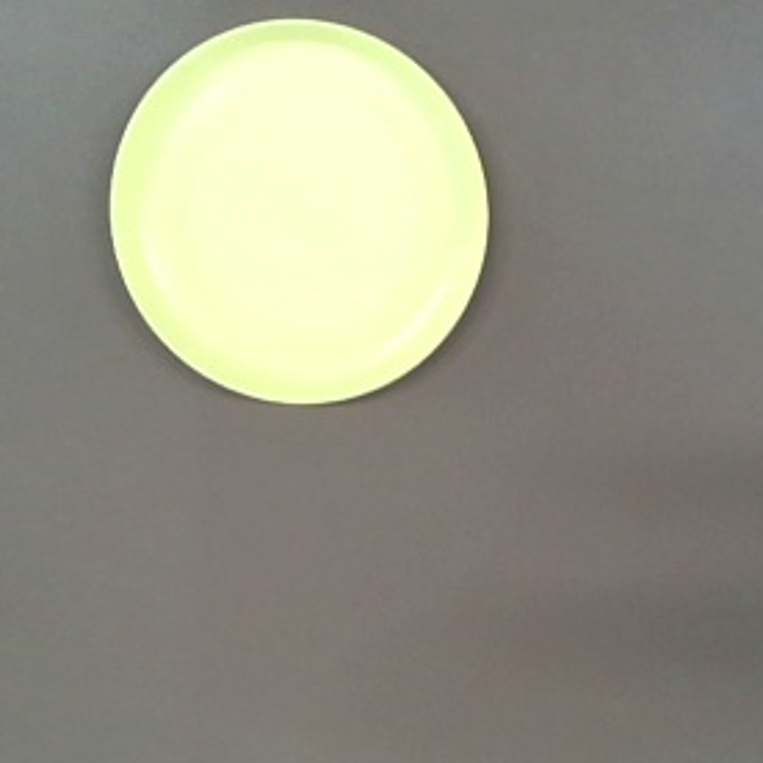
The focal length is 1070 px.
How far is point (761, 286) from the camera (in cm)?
56.5
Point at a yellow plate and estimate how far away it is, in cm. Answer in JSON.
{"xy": [297, 189], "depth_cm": 53.5}
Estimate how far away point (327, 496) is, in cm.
58.1
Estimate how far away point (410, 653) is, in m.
0.609
